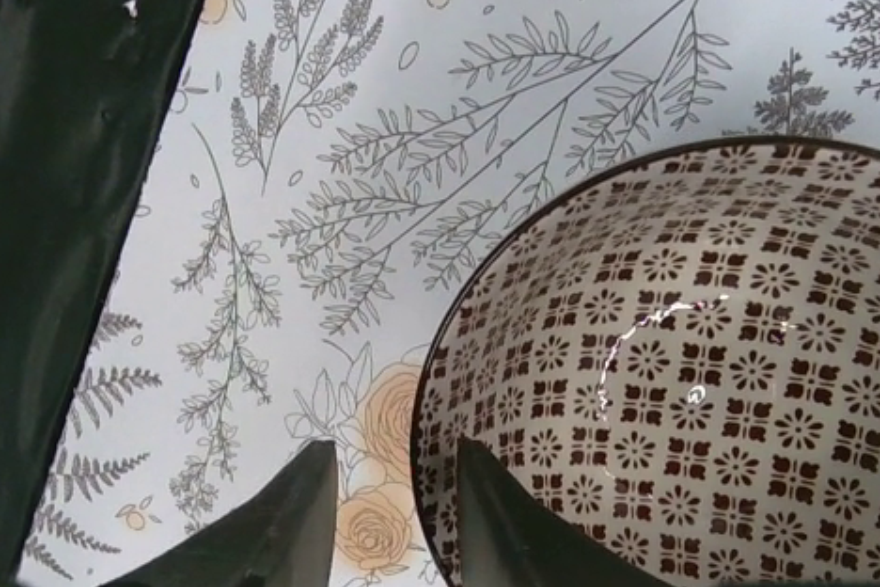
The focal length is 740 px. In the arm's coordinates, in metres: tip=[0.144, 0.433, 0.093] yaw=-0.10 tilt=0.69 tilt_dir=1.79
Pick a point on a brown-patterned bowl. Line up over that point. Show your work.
Brown-patterned bowl: at (739, 412)
Going straight down, the gripper lands at: (460, 373)
Gap right in the picture ~ 0.070 m
Gap up in the picture ~ 0.003 m
Picture right, in the arm's axes = (cos(yaw), sin(yaw)) = (cos(-0.10), sin(-0.10)) = (0.995, -0.100)
Picture up, in the arm's axes = (-sin(yaw), cos(yaw)) = (0.100, 0.995)
Move = gap right * picture right + gap up * picture up = 0.070 * (0.995, -0.100) + 0.003 * (0.100, 0.995) = (0.070, -0.004) m
Goal = tip + move = (0.144, 0.433) + (0.070, -0.004) = (0.214, 0.429) m
Length of the move = sqrt(0.070**2 + (-0.004)**2) = 0.070 m
Lined up before the move (within 0.02 m)? 0.070 >= 0.02, so no
